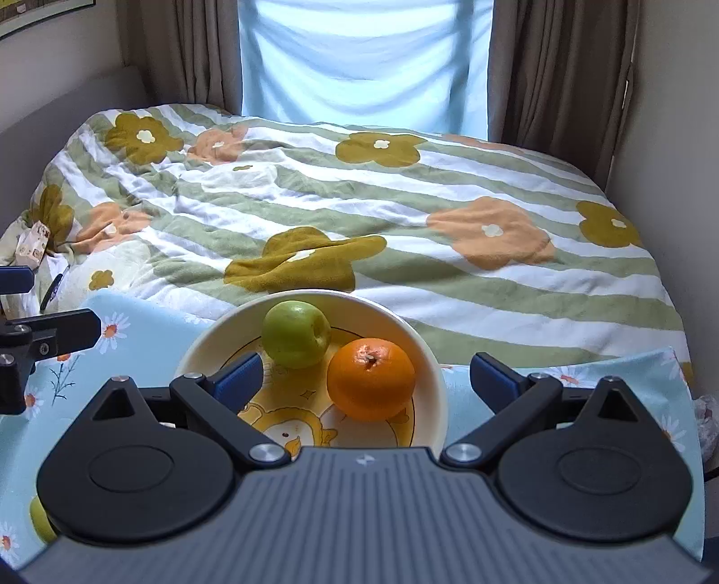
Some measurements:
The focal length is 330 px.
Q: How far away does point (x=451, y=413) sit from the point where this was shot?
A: 24.0 cm
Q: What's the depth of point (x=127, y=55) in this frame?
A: 106.5 cm
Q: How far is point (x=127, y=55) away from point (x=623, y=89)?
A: 218.4 cm
